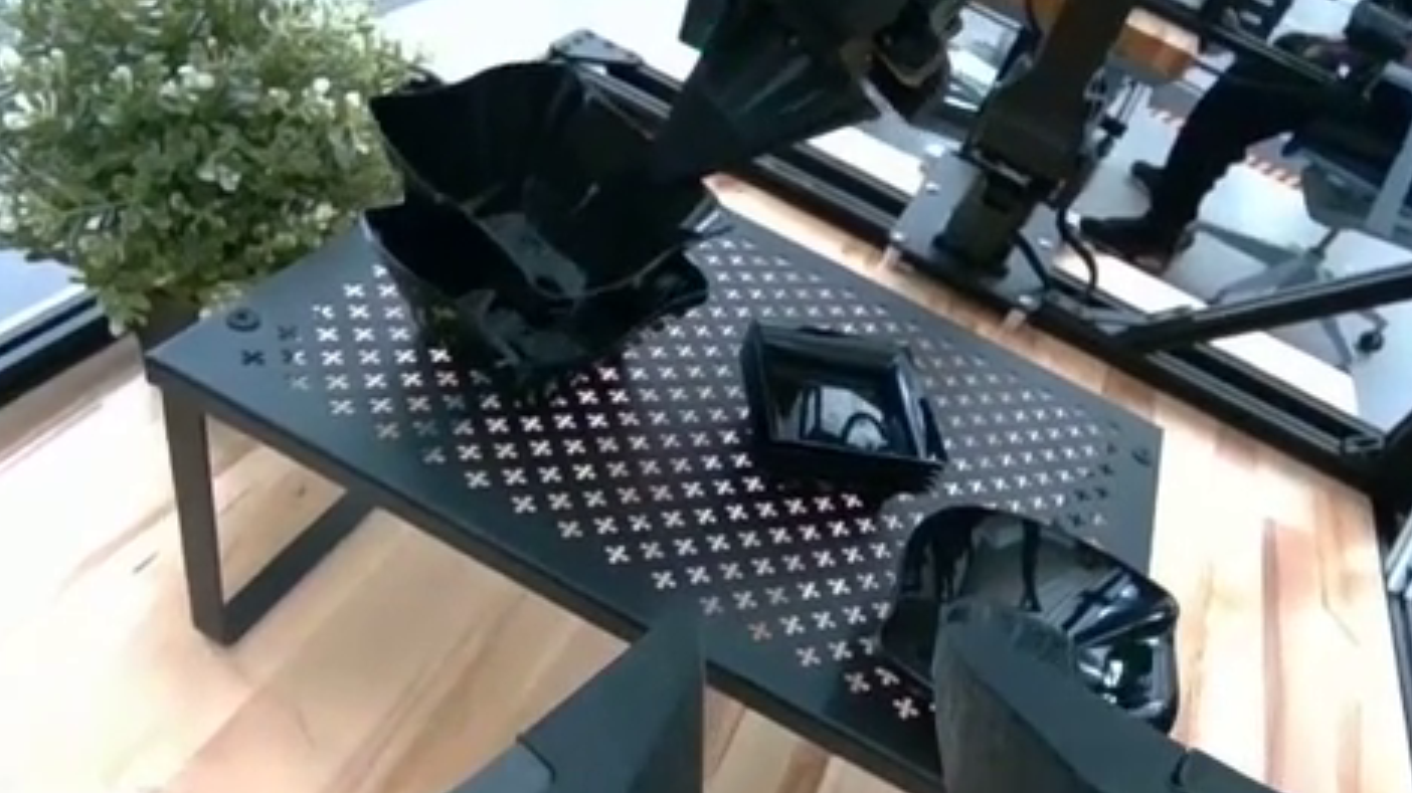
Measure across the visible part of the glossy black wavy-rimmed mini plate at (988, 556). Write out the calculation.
True size ≈ 8.8 cm
Edge pixels: (895, 588), (1172, 634)
Size in the image = √((1172 - 895)² + (634 - 588)²) = 281 px
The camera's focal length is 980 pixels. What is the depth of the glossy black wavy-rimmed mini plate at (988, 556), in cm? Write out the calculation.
Depth = focal length · true size / size in the image = 980 · 8.8 / 281 = 30.7 cm
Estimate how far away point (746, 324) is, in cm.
39.2
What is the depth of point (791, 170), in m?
0.80
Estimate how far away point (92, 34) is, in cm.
32.9
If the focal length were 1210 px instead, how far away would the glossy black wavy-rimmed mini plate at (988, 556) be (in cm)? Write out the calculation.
Depth = focal length · true size / size in the image = 1210 · 8.8 / 281 = 37.9 cm
